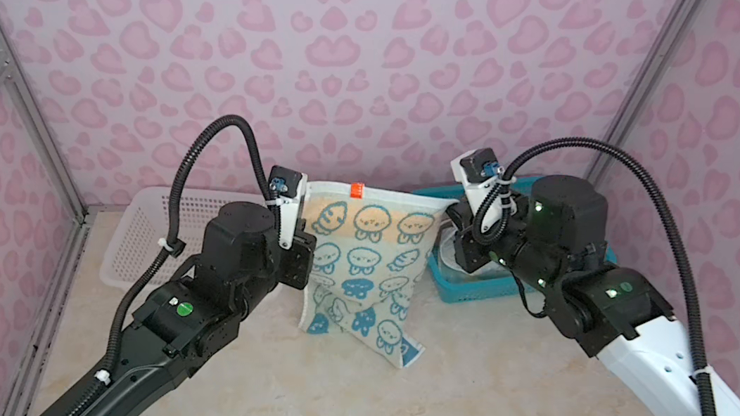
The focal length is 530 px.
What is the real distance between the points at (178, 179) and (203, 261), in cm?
9.5
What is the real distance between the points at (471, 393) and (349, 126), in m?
0.581
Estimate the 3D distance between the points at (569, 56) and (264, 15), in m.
0.572
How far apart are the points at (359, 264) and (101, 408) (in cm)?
43.4
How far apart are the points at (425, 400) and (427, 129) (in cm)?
55.4
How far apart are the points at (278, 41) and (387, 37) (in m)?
0.199
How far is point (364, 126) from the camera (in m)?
1.109
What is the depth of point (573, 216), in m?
0.494
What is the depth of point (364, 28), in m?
0.951
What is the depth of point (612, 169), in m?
1.149
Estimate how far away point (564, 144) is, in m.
0.531
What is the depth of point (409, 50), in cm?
98.7
